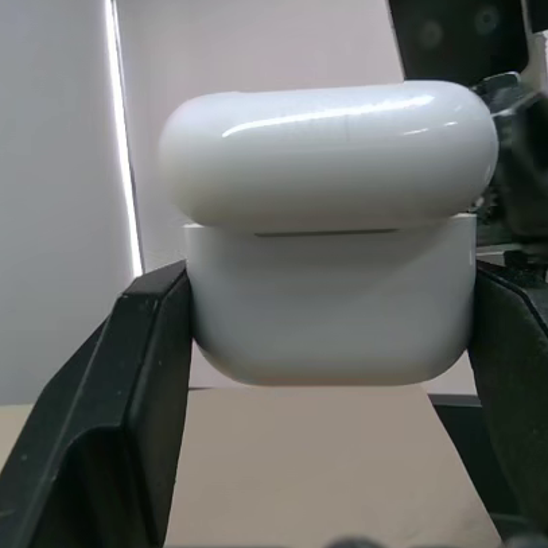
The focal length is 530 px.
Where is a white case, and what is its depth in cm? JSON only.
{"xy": [329, 288], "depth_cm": 8.8}
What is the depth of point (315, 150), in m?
0.073
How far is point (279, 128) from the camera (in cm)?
7.3
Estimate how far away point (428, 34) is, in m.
0.178
